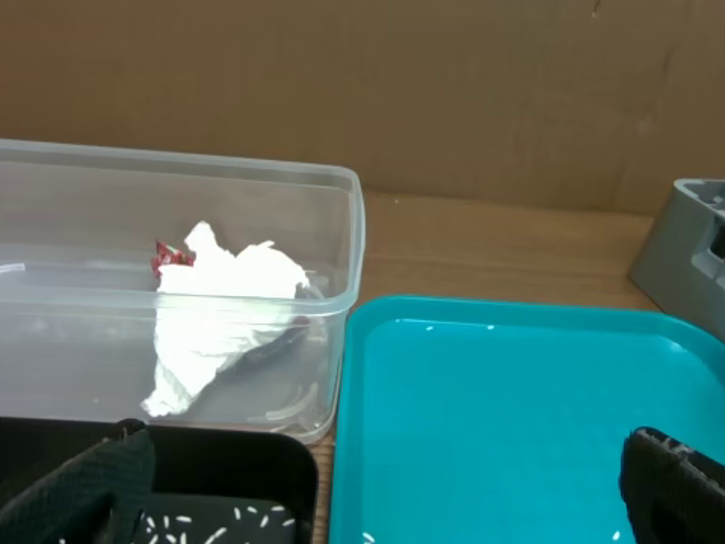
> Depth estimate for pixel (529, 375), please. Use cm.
about 34.9 centimeters
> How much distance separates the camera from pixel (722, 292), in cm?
about 38.1 centimeters
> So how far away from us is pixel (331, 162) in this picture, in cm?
about 60.3 centimeters
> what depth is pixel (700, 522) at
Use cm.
about 7.0 centimeters
